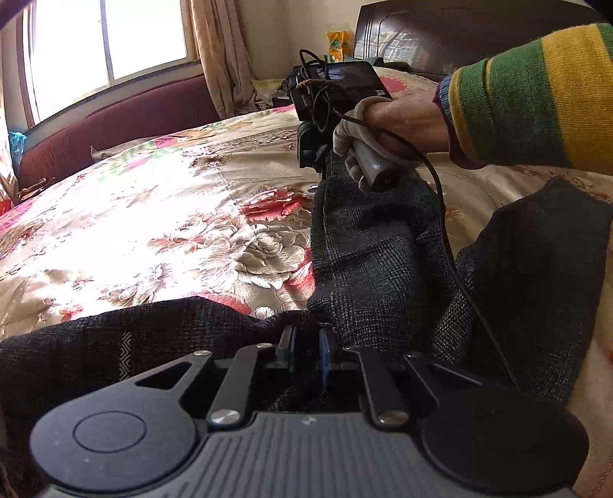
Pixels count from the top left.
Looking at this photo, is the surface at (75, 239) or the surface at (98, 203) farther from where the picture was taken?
The surface at (98, 203).
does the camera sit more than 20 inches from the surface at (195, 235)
Nope.
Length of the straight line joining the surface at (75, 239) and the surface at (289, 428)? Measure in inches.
19.1 inches.
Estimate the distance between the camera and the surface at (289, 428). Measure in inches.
2.3 inches.
